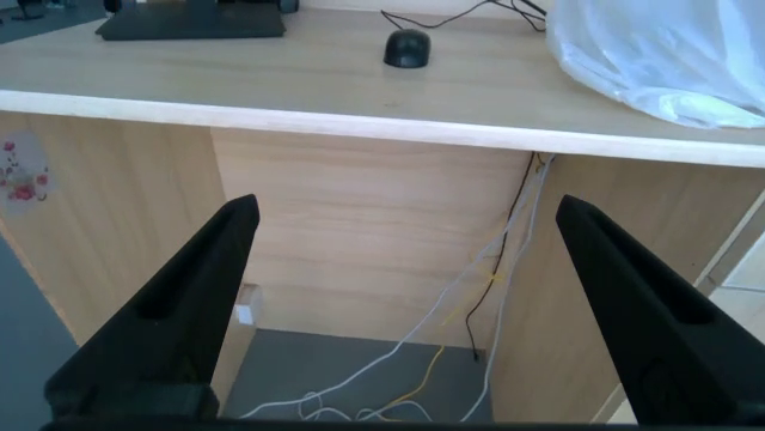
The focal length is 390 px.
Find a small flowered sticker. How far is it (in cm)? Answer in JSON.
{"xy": [24, 171], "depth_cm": 46.6}
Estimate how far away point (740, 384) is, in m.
0.066
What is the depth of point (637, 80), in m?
0.319
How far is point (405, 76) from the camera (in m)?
0.405
